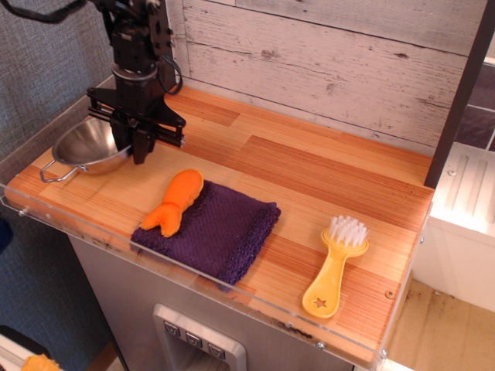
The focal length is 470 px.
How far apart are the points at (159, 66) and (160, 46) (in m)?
0.034
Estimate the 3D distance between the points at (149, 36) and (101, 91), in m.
0.093
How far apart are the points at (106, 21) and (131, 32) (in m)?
0.021
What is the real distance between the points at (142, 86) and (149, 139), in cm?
6.1
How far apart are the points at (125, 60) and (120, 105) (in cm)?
5.1
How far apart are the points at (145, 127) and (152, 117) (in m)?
0.016
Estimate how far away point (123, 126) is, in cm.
46.0
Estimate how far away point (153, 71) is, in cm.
41.8
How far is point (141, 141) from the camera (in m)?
0.459
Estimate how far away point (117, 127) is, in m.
0.458
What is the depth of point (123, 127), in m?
0.460
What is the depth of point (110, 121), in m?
0.456
